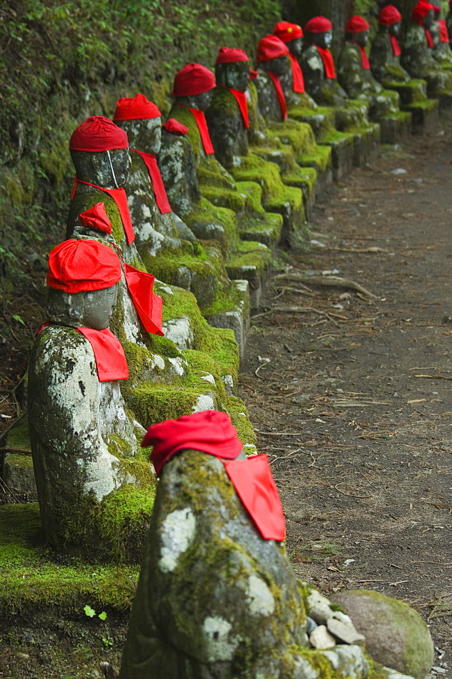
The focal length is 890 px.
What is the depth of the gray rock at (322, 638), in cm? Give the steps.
Endpoints: (316, 626), (332, 647)
Actual span ≈ 7.3 cm
Span in the image = √((332 - 316)² + (647 - 626)²) = 26 px
Distance = focal length × actual span / span in the image = 890 × 7.3 / 26 = 249.9 cm
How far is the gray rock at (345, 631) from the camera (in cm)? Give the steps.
Endpoints: (326, 626), (364, 640)
Actual span ≈ 11.6 cm
Span in the image = √((364 - 326)² + (640 - 626)²) = 40 px
Distance = focal length × actual span / span in the image = 890 × 11.6 / 40 = 258.1 cm
